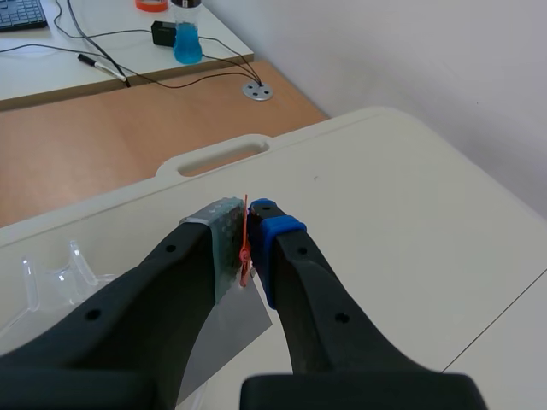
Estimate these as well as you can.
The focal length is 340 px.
depth of the spot at pixel (149,314)
Report lengths in centimeters. Leave out the unit. -> 7.3
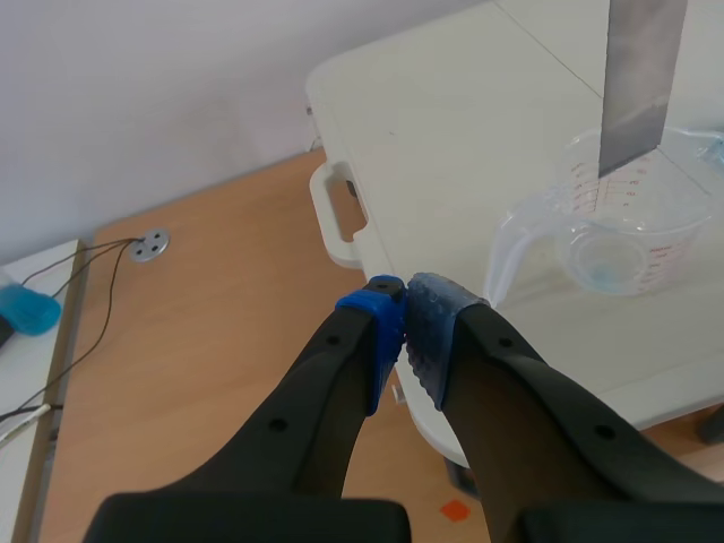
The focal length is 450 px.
depth of the spot at pixel (365,467)
Report lengths in centimeters. Leave out the unit. -> 48.6
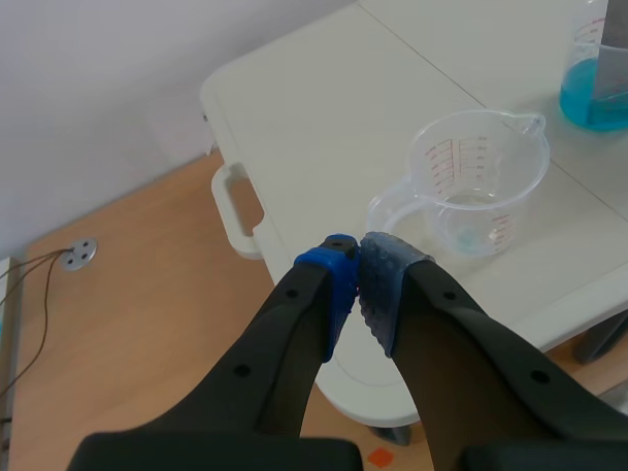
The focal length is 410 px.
depth of the spot at pixel (153,118)
Report lengths in centimeters. Leave out the unit. -> 75.2
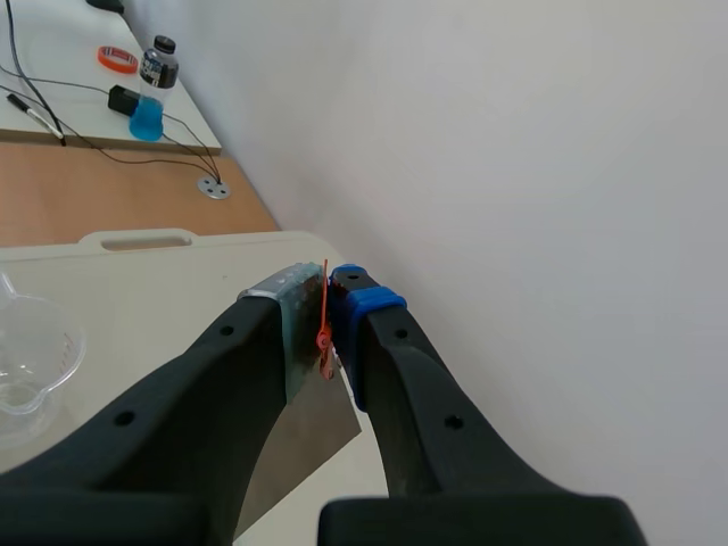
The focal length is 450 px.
depth of the spot at pixel (221,334)
Report lengths in centimeters. Leave out the unit. -> 8.6
